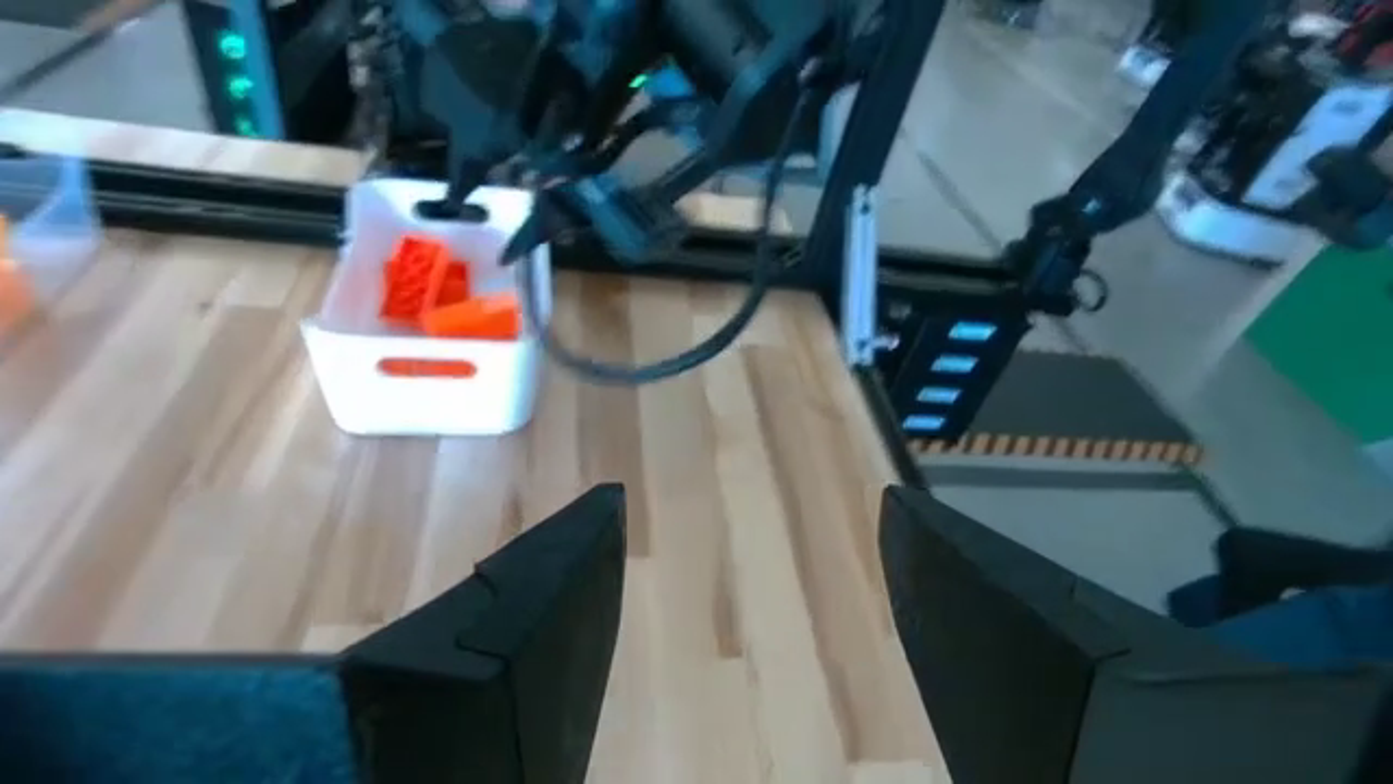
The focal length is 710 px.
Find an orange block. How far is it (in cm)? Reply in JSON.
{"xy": [486, 316], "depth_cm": 51.0}
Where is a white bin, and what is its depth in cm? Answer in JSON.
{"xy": [384, 403], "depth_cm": 43.4}
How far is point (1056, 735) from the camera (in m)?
0.065
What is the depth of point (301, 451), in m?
0.429
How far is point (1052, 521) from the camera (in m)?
1.826
